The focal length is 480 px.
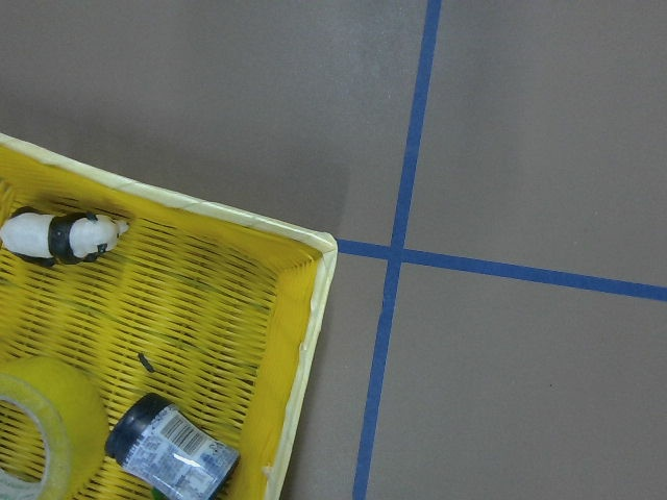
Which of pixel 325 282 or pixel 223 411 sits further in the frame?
pixel 223 411

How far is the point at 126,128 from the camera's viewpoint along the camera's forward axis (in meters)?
0.37

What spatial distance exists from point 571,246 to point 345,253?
16.6 cm

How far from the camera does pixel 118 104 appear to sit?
370 mm

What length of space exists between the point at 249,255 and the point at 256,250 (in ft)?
0.07

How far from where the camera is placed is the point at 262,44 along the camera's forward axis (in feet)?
1.20

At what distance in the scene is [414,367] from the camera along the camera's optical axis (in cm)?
35.3

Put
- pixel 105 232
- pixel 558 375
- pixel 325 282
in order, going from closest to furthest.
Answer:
1. pixel 325 282
2. pixel 105 232
3. pixel 558 375

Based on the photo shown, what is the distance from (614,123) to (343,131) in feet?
0.65

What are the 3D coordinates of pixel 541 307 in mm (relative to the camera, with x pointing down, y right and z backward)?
(44, 152, -351)

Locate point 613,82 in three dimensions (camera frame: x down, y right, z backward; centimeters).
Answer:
(-12.2, 20.6, -35.4)

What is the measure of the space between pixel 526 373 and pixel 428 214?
136 millimetres

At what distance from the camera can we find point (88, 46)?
0.37 metres

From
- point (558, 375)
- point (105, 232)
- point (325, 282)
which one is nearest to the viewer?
point (325, 282)

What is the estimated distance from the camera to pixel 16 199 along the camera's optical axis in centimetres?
36.3

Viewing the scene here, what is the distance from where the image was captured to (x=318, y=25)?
36.5 cm

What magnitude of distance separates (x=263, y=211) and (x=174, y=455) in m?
0.18

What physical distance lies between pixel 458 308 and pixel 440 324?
0.02m

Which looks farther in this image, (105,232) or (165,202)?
(105,232)

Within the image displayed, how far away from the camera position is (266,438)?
30.5 cm

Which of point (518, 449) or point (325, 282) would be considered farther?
point (518, 449)

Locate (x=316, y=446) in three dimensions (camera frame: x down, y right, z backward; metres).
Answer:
(0.146, -0.013, -0.355)

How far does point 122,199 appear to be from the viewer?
317 mm
